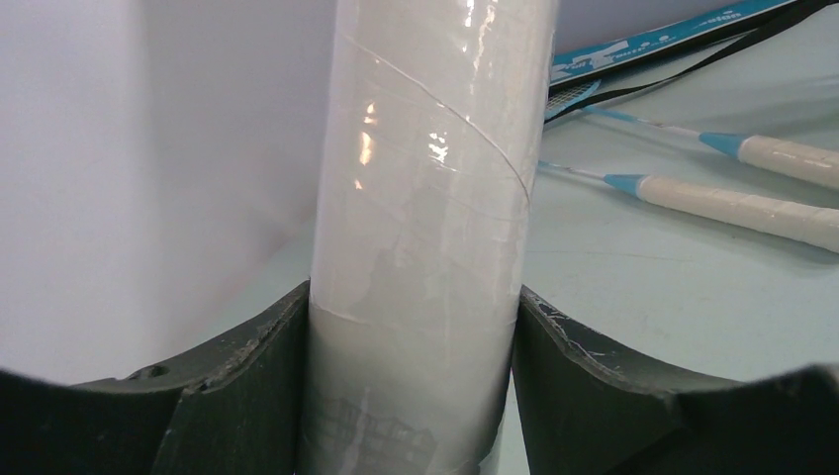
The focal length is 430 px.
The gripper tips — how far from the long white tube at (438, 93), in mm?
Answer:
It measures 76 millimeters.
